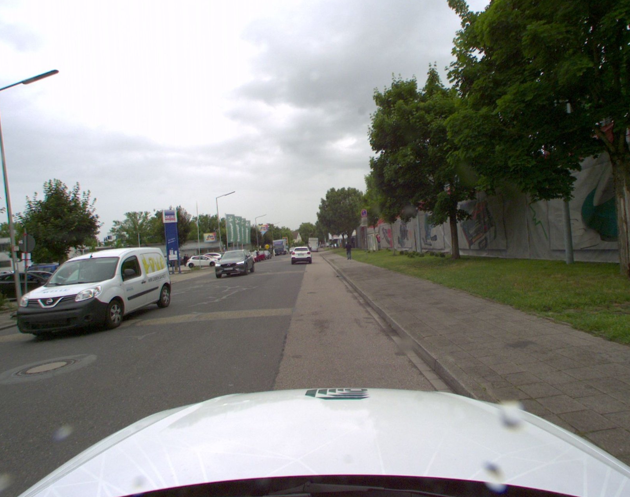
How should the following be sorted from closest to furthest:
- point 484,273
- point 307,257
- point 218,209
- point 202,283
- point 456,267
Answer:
point 484,273
point 456,267
point 202,283
point 307,257
point 218,209

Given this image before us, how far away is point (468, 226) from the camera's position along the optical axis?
67.8 feet

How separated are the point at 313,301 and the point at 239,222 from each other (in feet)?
161

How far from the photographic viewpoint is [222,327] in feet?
24.4

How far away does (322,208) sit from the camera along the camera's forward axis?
62.3 metres

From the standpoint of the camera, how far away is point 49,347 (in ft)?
23.9

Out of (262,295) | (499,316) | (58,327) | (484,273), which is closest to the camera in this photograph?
(499,316)

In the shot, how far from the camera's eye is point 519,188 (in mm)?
8437

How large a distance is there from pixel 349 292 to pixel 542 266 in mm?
5995

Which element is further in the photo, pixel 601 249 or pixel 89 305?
pixel 601 249

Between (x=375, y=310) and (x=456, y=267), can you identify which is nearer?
(x=375, y=310)

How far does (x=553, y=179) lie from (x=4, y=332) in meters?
14.2

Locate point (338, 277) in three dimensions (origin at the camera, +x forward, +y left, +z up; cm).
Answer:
(1813, -114, -138)

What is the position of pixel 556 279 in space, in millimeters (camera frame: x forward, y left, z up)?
(8433, -5518, -700)

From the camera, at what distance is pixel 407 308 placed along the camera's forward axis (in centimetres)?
776

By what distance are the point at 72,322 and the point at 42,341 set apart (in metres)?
0.60

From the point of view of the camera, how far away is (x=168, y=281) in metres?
11.3

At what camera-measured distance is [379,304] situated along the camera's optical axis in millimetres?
8840

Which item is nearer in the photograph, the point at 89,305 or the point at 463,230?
the point at 89,305

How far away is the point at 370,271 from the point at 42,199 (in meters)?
19.9

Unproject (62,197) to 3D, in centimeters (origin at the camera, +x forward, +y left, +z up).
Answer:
(2317, 1487, 298)

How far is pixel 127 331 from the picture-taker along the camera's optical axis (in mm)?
7863

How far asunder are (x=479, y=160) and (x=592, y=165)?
5.25 meters
